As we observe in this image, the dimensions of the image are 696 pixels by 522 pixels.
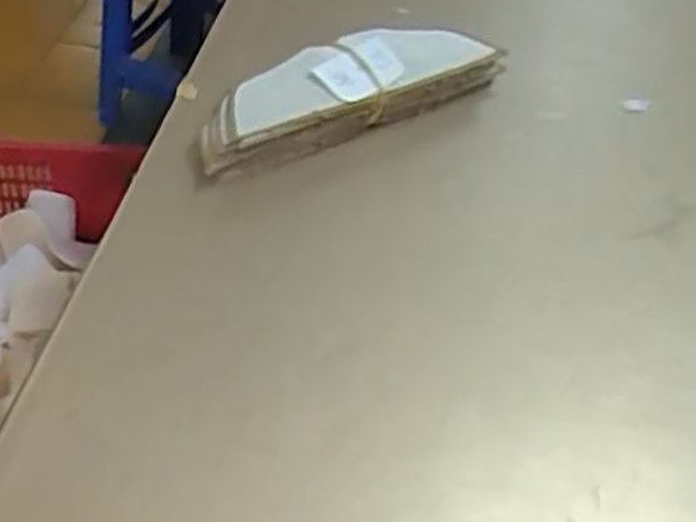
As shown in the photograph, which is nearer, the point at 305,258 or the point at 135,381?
the point at 135,381

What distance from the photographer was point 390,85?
1.803 feet

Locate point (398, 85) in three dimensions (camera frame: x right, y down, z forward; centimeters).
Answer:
(2.7, -9.9, 55.2)

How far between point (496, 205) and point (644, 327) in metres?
0.107

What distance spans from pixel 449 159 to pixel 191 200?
0.503 ft

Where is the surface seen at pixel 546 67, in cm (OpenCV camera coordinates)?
(12.2, -12.1, 63.0)

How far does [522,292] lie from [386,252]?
0.070m

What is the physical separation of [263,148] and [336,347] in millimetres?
132

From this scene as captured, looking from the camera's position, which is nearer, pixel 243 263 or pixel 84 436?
pixel 84 436

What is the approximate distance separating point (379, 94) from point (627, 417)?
22.1 centimetres

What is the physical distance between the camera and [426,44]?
23.17 inches

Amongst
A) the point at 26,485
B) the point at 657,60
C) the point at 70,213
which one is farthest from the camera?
the point at 70,213

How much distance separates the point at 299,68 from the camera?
21.34 inches

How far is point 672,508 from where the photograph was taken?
399 mm

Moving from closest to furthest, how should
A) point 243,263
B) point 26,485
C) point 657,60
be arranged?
point 26,485, point 243,263, point 657,60

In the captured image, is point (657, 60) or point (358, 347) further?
point (657, 60)

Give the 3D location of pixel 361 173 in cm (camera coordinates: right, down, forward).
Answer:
(0.6, -4.9, 54.1)

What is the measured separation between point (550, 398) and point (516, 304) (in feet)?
0.195

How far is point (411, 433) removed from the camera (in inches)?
16.20

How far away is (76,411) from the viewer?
402 millimetres

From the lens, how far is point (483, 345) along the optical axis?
0.456 m

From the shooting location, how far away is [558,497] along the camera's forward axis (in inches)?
15.55

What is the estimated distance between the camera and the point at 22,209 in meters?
1.406
